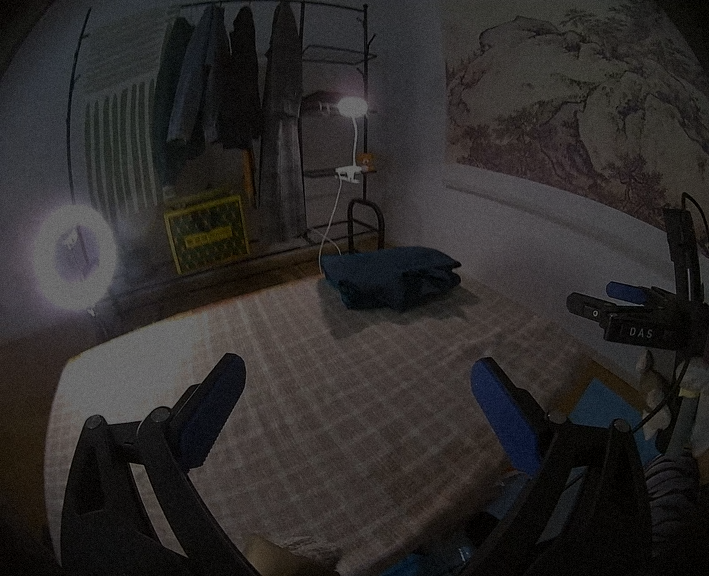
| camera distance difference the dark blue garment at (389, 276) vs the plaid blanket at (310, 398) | 246 mm |
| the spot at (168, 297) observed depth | 1215 mm |
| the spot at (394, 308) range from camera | 649 mm |
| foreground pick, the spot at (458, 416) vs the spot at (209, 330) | the spot at (458, 416) |
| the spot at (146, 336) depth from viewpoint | 514 mm |
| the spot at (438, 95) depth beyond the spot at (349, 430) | 797 mm |
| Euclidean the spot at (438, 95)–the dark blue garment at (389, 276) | 1155 mm |
